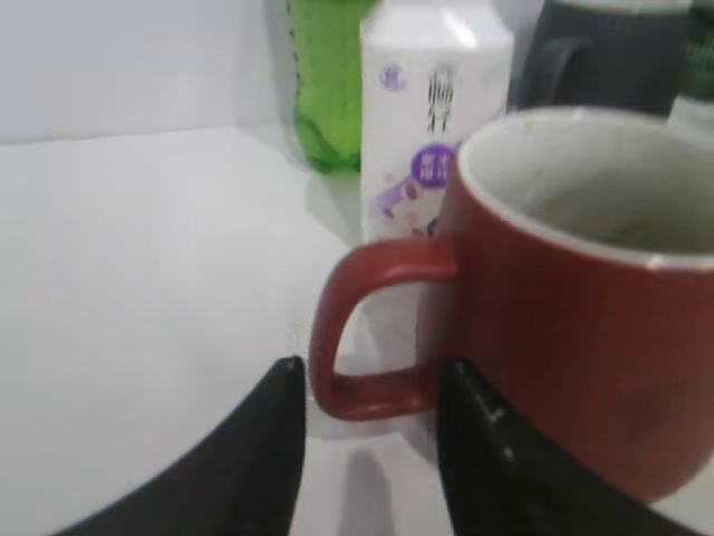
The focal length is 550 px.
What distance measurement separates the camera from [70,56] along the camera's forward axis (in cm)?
32.7

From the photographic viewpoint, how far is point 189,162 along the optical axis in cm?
32.8

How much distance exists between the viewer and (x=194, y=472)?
0.074 metres

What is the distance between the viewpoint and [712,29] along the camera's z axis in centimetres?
30.3

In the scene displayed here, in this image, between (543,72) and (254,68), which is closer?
(543,72)

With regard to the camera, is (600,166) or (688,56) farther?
(688,56)

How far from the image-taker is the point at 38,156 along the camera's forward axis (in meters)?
0.330

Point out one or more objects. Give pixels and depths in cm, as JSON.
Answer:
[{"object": "white milk bottle", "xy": [430, 124], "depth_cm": 21.0}]

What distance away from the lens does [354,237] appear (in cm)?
26.4

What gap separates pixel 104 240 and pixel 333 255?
0.108m

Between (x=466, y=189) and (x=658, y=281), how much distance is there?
4.6 cm

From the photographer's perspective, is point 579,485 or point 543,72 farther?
point 543,72

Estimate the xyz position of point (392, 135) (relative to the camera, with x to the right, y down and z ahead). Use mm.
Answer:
(14, -45, 215)

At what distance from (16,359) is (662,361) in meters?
0.201

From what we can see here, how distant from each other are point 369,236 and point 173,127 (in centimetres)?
19.3

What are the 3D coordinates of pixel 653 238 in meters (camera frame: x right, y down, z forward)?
(0.088, -0.003, 0.165)

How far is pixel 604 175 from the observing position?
0.555ft

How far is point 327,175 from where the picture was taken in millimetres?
315
